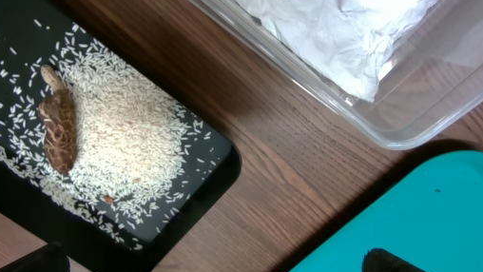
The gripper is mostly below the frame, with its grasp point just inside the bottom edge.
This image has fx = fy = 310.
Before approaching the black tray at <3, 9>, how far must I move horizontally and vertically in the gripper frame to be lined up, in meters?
Left by 0.172m / up by 0.067m
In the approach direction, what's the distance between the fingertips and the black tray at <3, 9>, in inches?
7.9in
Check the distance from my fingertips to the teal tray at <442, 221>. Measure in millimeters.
277mm
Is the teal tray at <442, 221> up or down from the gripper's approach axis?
Down
